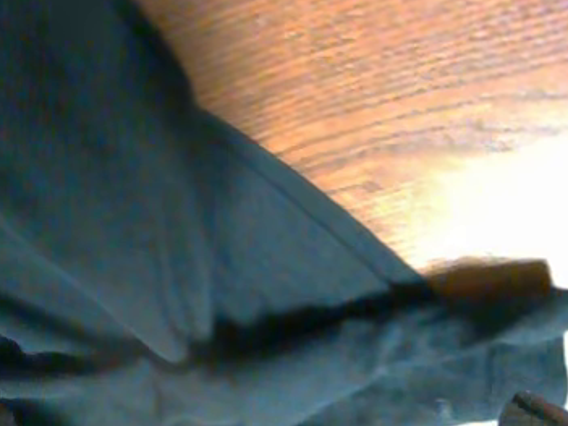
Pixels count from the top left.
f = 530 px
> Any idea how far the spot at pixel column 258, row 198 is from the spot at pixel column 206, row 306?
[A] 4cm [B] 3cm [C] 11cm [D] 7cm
[A]
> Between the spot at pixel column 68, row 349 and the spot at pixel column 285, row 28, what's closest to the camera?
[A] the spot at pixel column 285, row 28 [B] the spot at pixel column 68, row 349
[A]
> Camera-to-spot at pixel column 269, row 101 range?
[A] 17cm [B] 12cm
[A]
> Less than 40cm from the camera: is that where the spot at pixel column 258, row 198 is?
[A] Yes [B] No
[A]
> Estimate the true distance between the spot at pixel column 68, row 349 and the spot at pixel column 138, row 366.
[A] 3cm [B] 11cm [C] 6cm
[A]
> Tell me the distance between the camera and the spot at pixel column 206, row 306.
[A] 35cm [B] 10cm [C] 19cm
[C]
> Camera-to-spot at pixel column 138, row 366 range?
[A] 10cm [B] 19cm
[B]
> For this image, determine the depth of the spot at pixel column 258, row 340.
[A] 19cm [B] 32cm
[A]
